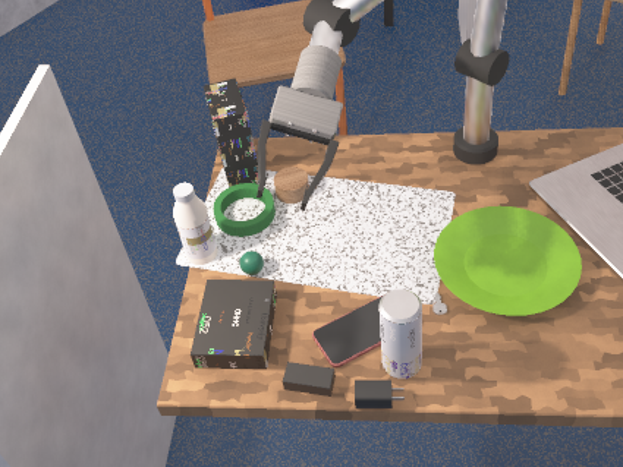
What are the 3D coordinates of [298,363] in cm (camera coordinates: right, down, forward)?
(-1.8, 17.5, 101.7)

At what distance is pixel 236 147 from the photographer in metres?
1.221

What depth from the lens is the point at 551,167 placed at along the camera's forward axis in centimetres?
125.1

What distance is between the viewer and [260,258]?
1.137 meters

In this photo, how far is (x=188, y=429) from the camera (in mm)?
2022

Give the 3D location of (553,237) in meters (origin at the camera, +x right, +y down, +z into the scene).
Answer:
(0.363, 0.005, 1.131)

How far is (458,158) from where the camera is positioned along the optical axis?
1281mm

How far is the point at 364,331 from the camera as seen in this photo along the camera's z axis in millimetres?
1057

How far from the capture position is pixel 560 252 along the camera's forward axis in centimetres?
111.3

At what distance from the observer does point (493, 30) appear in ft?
3.595

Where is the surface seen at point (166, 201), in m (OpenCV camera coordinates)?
(-0.514, -0.115, 2.622)

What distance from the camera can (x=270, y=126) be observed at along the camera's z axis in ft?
3.180
